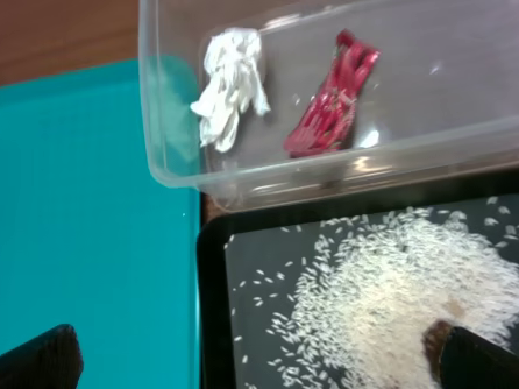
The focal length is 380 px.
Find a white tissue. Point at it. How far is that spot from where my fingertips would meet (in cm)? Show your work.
Where the fingertips would meet: pixel (257, 347), depth ≈ 9.5 cm
White tissue: pixel (234, 58), depth ≈ 31.3 cm
Ahead = object depth - fingertip depth = 31.3 - 9.5 = 21.8 cm
Right of the fingertips ≈ -2.0 cm
Down from the fingertips ≈ -15.9 cm
Straight-line distance = sqrt(ahead^2 + right^2 + down^2) = sqrt(21.8^2 + (-2.0)^2 + (-15.9)^2) = 27.1 cm
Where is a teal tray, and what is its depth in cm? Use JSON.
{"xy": [71, 234], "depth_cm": 38.4}
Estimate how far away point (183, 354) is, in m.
0.329
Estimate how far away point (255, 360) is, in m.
0.311
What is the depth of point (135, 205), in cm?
37.2
